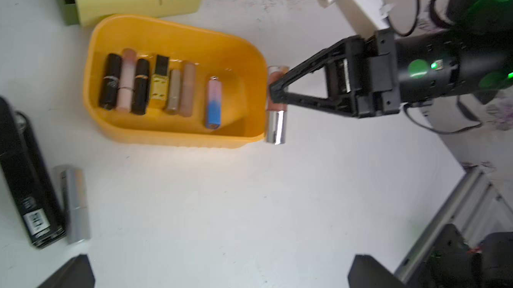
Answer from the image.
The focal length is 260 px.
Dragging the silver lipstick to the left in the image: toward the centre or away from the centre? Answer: away from the centre
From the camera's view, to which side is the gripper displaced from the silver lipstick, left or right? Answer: right
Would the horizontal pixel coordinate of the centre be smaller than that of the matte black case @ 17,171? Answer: no
